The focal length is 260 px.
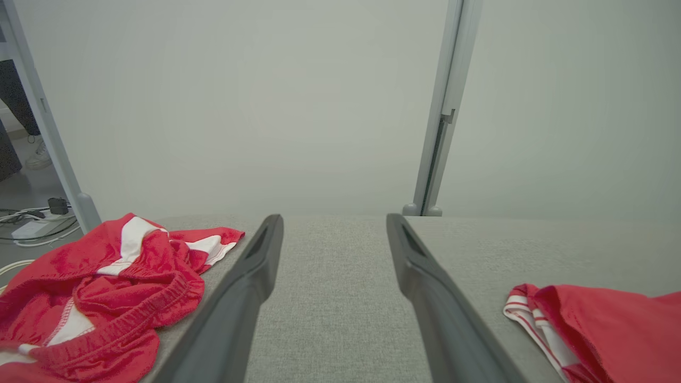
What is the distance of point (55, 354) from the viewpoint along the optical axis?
16.9 centimetres

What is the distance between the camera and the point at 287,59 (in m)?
0.593

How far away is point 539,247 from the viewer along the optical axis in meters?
0.355

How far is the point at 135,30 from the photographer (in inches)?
22.02

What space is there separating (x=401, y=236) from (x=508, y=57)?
0.690m

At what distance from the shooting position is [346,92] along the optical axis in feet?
2.045

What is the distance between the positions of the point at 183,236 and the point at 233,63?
1.469ft

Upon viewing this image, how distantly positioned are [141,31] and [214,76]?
0.181 m

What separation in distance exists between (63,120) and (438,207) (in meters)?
1.046

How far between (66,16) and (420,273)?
0.911 metres

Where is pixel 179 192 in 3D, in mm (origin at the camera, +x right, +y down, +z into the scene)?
(-468, -34, 747)

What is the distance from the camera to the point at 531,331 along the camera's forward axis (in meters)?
0.226

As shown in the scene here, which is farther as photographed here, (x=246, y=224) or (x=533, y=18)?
(x=533, y=18)

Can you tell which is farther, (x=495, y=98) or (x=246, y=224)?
(x=495, y=98)

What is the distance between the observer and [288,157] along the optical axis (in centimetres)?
69.8

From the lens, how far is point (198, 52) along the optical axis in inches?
23.04

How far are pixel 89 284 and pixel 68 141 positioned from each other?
2.404ft

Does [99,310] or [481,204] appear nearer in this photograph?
[99,310]

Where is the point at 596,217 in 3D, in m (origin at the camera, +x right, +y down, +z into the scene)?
(0.766, 0.041, 0.751)

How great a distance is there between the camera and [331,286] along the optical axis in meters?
0.275

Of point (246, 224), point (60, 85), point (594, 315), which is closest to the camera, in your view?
point (594, 315)

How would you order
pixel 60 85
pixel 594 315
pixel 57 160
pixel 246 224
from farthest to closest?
pixel 57 160
pixel 60 85
pixel 246 224
pixel 594 315

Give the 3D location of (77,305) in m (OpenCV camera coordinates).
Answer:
(-0.216, 0.083, 0.202)
